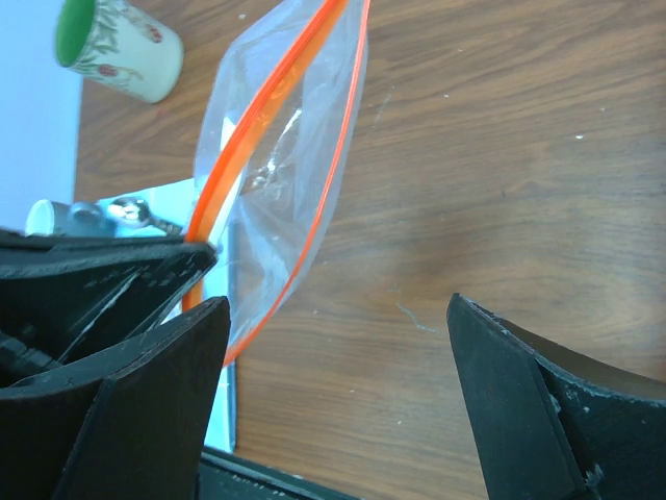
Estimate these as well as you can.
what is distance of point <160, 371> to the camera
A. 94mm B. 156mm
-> A. 94mm
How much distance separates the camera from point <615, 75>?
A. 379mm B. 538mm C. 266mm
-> C. 266mm
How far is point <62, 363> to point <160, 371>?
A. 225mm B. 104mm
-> B. 104mm
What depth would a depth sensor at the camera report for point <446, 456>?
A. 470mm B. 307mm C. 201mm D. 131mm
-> B. 307mm
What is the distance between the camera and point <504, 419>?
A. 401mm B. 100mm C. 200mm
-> B. 100mm
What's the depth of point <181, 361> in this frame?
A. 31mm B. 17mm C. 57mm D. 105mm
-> D. 105mm
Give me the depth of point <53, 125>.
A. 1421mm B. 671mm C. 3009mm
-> B. 671mm
